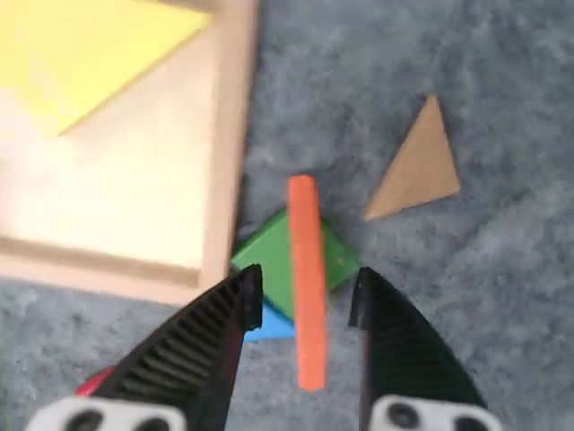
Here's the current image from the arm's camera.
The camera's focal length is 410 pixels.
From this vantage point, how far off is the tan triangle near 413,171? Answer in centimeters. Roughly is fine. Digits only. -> 14
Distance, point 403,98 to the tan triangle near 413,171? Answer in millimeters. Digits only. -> 25
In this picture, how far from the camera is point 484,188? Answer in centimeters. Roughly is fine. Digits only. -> 15
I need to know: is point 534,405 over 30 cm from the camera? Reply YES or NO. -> NO.
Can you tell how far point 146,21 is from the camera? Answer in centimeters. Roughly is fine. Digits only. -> 12
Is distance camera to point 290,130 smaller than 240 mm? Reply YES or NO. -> YES.
